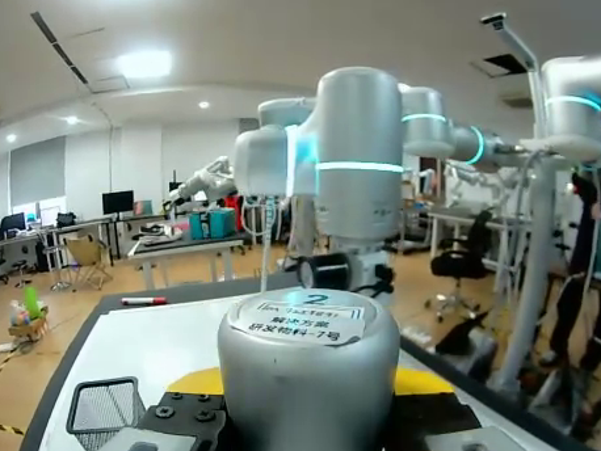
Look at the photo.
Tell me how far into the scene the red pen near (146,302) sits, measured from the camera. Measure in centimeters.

64.3 centimeters.

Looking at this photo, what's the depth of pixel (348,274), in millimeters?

292 millimeters.

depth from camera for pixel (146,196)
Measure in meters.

4.473 meters.

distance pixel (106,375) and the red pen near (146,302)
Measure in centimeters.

32.8 centimeters.

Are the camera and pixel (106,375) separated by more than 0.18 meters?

Yes.

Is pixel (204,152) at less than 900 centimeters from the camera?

Yes.

